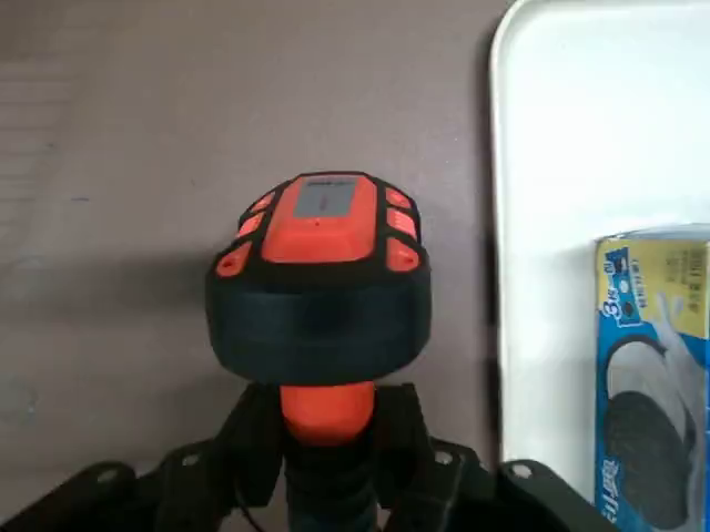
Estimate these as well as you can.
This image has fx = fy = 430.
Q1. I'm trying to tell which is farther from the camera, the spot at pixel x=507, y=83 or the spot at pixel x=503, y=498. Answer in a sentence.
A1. Comparing how far the spot at pixel x=507, y=83 and the spot at pixel x=503, y=498 are from the camera, the farther is the spot at pixel x=507, y=83.

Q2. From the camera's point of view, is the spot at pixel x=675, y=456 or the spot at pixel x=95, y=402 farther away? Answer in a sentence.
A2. Between the spot at pixel x=675, y=456 and the spot at pixel x=95, y=402, the one that lies farther from the camera is the spot at pixel x=95, y=402.

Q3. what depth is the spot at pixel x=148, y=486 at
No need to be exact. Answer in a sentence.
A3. From the viewpoint of this photo, the spot at pixel x=148, y=486 is 0.09 m away.

